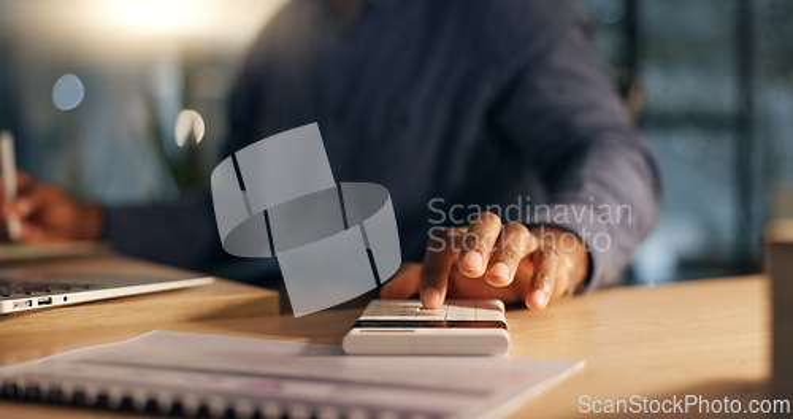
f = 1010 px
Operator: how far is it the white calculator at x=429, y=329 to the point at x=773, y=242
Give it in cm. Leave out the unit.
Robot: 22.5
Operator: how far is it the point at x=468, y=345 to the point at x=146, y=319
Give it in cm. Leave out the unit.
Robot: 28.1
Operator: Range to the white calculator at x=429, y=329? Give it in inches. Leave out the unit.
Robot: 26.0
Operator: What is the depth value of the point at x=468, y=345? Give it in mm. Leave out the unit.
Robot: 642
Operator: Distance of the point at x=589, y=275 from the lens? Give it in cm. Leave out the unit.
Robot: 86.9
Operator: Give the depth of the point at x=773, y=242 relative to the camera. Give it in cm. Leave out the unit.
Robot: 54.2
